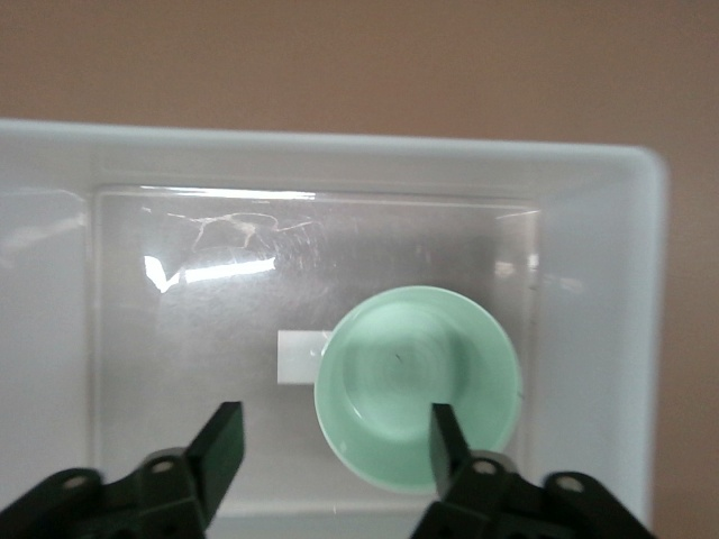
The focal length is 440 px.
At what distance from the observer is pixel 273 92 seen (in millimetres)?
284

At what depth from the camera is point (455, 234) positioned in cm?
29.3

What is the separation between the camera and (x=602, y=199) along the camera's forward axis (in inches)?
9.21

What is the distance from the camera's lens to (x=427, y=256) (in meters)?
0.292

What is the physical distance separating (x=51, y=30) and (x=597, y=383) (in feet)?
1.284

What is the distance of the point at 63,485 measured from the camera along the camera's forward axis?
101mm

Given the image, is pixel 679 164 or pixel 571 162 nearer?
pixel 571 162

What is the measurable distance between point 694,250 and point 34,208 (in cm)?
42.0

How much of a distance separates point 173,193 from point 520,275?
0.237 m

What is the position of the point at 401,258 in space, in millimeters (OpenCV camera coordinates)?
(26, -10, 291)

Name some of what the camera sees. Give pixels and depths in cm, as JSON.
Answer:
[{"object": "white sticker", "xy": [294, 356], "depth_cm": 28.8}]

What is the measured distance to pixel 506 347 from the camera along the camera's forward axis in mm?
256

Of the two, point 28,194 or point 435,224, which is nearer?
point 28,194

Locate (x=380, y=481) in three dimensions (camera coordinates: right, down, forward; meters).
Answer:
(0.010, 0.117, 0.244)

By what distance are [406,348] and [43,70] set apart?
0.294 m

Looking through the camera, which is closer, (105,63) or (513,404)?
(513,404)

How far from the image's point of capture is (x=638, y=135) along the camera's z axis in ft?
0.986

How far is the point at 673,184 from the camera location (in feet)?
0.995
